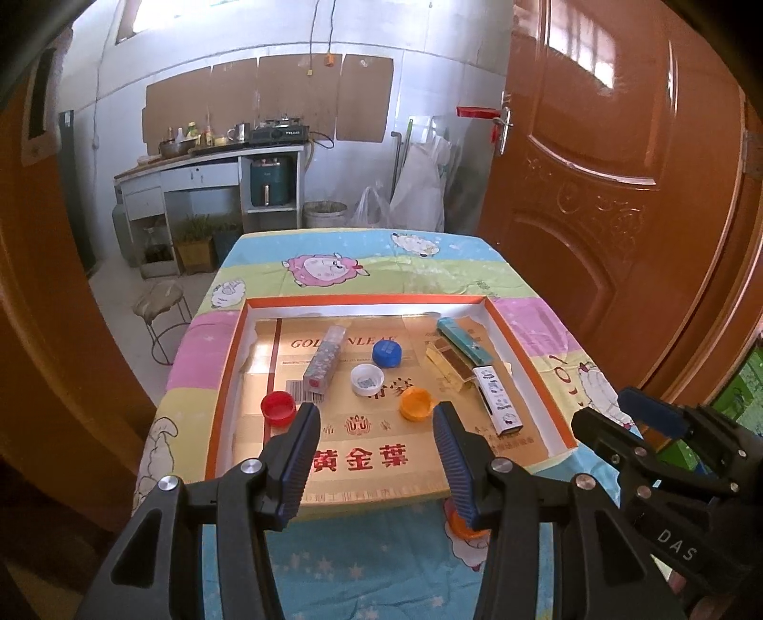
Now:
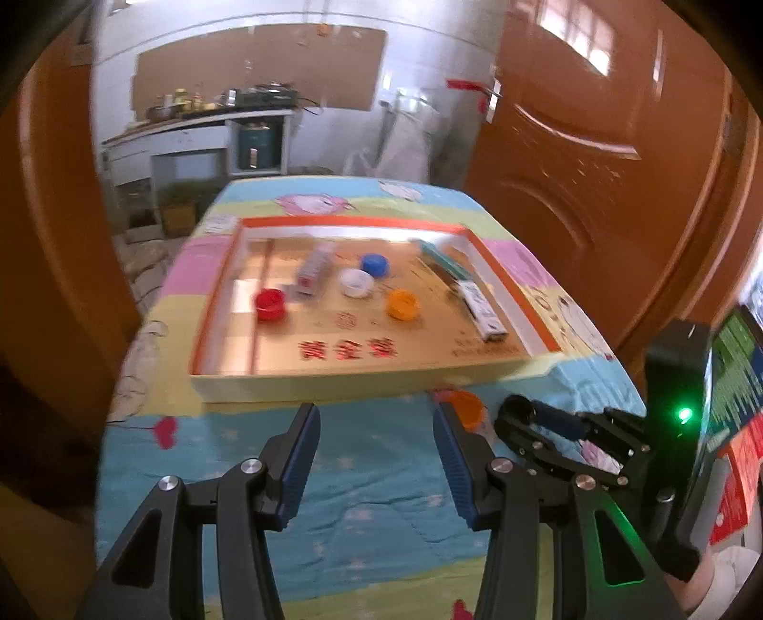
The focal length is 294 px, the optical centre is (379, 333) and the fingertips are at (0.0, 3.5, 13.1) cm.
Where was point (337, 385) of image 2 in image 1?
[348, 498]
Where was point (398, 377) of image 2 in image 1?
[410, 490]
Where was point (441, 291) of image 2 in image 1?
[456, 380]
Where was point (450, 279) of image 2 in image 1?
[465, 367]
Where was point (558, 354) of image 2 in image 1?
[574, 449]
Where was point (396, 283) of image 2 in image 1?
[409, 373]
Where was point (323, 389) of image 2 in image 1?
[334, 503]
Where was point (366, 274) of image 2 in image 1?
[377, 370]
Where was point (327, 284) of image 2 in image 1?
[338, 379]
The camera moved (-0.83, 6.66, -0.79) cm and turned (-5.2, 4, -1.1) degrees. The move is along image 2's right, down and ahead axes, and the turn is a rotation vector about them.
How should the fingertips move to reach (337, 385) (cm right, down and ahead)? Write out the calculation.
In image 1: (348, 498)
Lens distortion: too large to triangulate
Depth by eye ~ 18.5 cm
Right of the camera = (x - centre x) * depth / focal length = (337 - 379) * 18.5 / 294 = -2.6 cm
Down from the camera = (y - centre y) * depth / focal length = (385 - 333) * 18.5 / 294 = 3.3 cm
Offset = (right, down, depth) - fingertips = (-2.6, 3.3, 18.5) - (0.0, 3.5, 13.1) = (-2.6, -0.2, 5.4) cm
Between the fingers? no
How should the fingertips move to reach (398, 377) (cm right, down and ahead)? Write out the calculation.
In image 1: (410, 490)
Lens distortion: too large to triangulate
Depth by eye ~ 19.3 cm
Right of the camera = (x - centre x) * depth / focal length = (398 - 379) * 19.3 / 294 = 1.2 cm
Down from the camera = (y - centre y) * depth / focal length = (377 - 333) * 19.3 / 294 = 2.9 cm
Offset = (right, down, depth) - fingertips = (1.2, 2.9, 19.3) - (0.0, 3.5, 13.1) = (1.2, -0.6, 6.2) cm
Between the fingers? no
